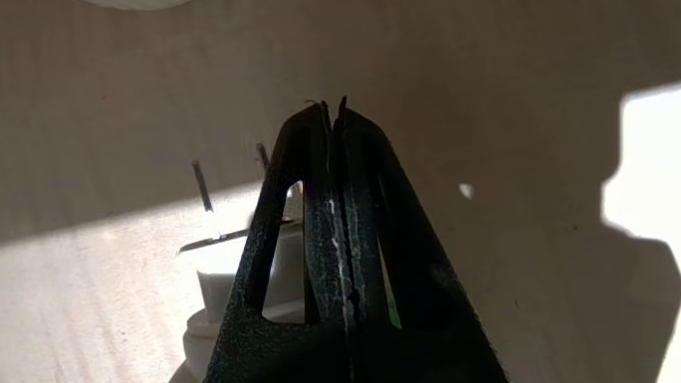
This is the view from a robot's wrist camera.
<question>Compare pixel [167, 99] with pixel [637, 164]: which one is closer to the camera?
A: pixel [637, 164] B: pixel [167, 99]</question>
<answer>A: pixel [637, 164]</answer>
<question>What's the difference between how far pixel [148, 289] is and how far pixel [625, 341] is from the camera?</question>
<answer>3.1 cm</answer>
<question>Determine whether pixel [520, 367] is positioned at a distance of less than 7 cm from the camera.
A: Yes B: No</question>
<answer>B: No</answer>
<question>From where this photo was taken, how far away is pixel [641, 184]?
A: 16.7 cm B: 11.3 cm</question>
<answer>A: 16.7 cm</answer>
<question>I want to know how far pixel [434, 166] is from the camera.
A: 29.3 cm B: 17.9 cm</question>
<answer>B: 17.9 cm</answer>
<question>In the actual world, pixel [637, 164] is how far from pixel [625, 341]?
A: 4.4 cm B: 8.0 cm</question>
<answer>A: 4.4 cm</answer>
